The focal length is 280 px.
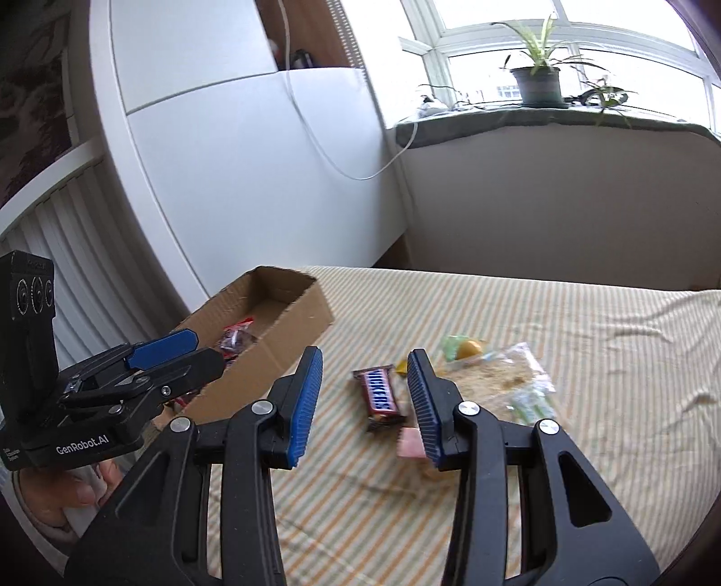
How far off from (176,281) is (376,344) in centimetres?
29.0

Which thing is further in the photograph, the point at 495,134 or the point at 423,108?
the point at 423,108

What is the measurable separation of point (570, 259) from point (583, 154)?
28.1cm

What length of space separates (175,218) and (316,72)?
445mm

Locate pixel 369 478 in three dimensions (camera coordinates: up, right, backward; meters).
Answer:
(-0.147, 0.005, -0.174)

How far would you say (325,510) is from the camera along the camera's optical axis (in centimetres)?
15.7

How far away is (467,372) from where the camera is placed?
0.188 m

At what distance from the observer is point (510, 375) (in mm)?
172

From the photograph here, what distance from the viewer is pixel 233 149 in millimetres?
381

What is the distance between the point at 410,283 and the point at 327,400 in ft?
0.632

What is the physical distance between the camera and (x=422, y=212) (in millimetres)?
797

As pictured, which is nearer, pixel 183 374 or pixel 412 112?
pixel 183 374

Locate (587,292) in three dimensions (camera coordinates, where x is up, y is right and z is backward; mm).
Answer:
(-8, 265, -247)

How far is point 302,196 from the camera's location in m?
0.517

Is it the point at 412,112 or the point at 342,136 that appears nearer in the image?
the point at 342,136

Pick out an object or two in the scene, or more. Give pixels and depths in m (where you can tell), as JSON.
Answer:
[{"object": "pink sweet", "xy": [411, 444], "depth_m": 0.159}, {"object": "small yellow wrapper", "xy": [402, 368]}, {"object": "yellow-green sweet", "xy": [467, 348], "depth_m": 0.237}]

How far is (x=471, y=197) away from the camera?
67.4cm

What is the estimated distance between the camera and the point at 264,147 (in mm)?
430
